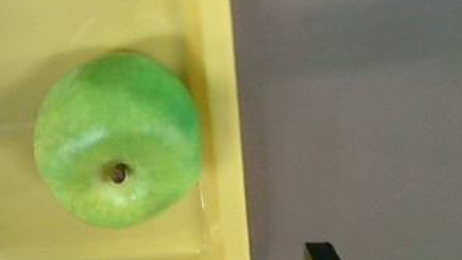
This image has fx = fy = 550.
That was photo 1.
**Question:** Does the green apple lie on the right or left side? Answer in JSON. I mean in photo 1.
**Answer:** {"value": "left"}

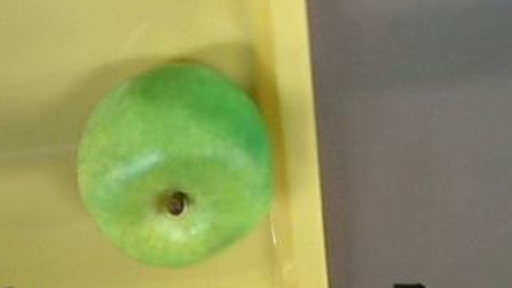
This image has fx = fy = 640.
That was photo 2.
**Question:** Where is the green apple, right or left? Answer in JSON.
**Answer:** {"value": "left"}

